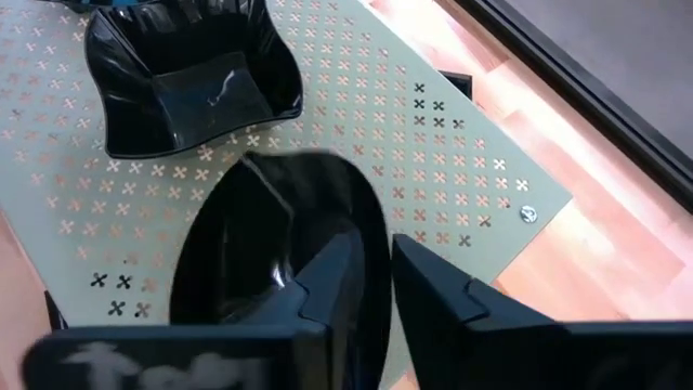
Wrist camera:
how far the black plate near (193, 68) from gripper fingers
Use cm. Digits only.
Answer: 15.9
